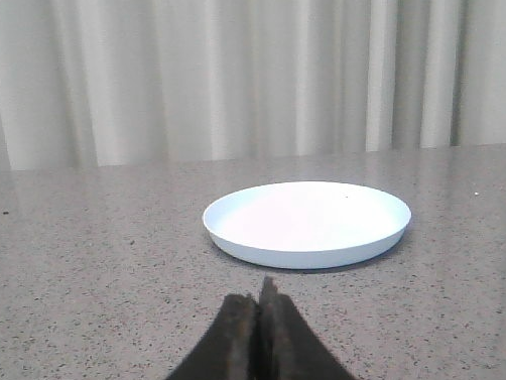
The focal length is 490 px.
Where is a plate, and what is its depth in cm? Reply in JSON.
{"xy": [302, 224], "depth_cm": 47.3}
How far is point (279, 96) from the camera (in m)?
0.741
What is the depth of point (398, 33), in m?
0.719
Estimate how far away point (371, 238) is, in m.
0.426
